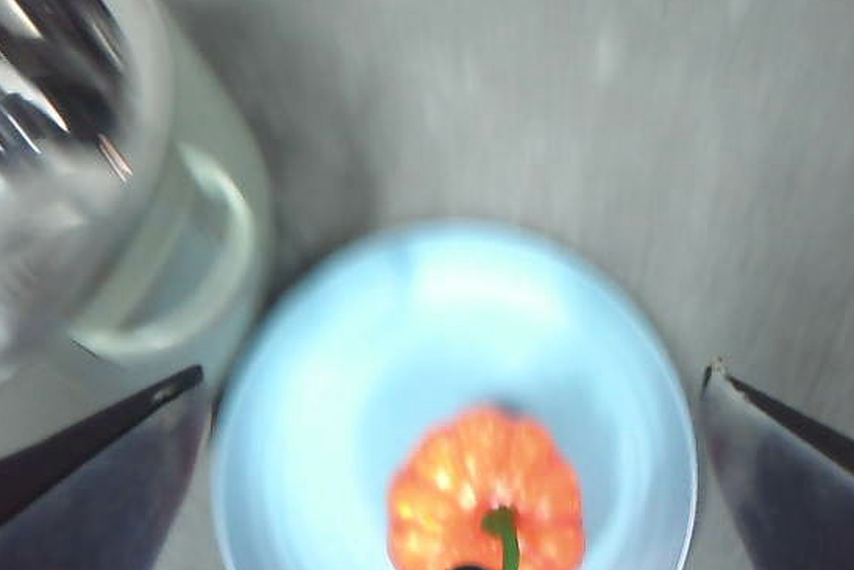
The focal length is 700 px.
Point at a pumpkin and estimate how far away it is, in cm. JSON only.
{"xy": [484, 497], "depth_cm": 25.7}
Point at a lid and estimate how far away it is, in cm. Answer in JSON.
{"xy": [58, 83], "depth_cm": 34.5}
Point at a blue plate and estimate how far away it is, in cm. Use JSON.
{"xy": [425, 322], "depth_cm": 34.3}
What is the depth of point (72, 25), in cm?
32.0
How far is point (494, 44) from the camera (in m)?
0.414
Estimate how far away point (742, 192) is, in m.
0.364
